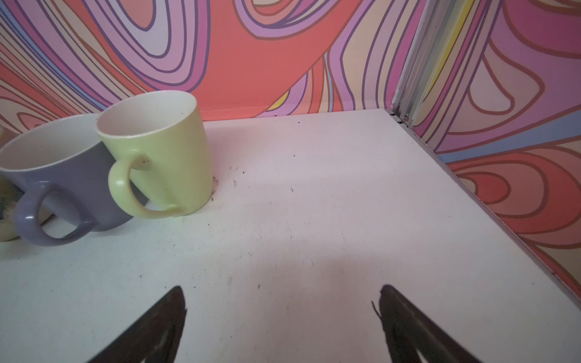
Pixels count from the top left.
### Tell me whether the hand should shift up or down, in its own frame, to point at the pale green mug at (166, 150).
up

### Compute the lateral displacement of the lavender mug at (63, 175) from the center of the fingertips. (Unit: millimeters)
left 179 mm

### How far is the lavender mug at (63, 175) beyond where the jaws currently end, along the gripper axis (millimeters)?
around 86 mm

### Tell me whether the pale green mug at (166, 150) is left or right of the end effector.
left

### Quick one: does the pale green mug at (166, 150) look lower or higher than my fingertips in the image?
higher

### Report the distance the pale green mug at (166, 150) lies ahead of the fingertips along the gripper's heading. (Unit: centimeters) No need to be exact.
around 10 cm

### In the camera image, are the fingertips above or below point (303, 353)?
above

